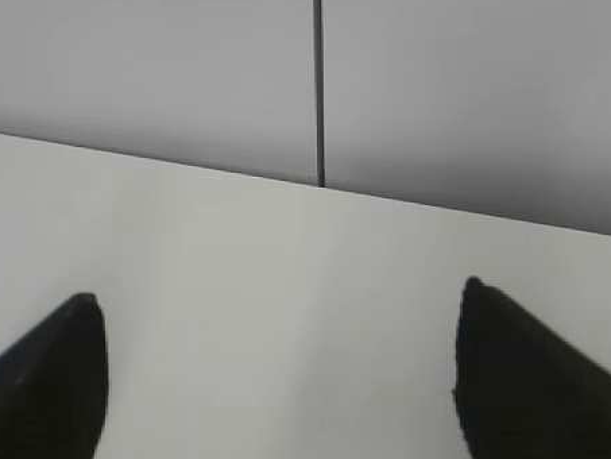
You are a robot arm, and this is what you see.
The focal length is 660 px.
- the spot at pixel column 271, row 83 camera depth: 0.337 metres
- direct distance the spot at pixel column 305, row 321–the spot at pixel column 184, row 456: 0.081 metres
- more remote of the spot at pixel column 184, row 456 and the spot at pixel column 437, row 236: The spot at pixel column 437, row 236
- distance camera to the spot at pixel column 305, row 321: 0.326 metres
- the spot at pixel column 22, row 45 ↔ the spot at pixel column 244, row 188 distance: 0.148 metres
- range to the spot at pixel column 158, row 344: 0.324 metres
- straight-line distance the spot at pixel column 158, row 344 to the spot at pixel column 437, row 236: 0.151 metres
